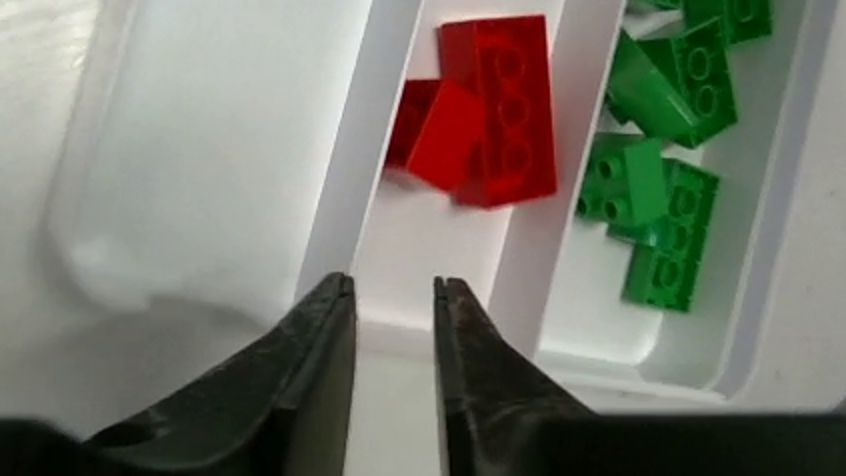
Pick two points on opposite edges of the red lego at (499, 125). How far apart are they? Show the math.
True size ≈ 6.2 cm
Edge pixels: (491, 21), (505, 202)
Size in pixels = √((505 − 491)² + (202 − 21)²) = 182 px
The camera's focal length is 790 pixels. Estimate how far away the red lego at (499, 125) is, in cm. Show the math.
Depth = focal length × true size / size in pixels = 790 × 6.2 / 182 = 26.9 cm
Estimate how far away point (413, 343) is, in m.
0.28
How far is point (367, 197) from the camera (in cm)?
23.6
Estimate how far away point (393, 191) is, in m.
0.27
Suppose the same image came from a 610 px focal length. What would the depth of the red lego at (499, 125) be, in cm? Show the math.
Depth = focal length × true size / size in pixels = 610 × 6.2 / 182 = 20.8 cm
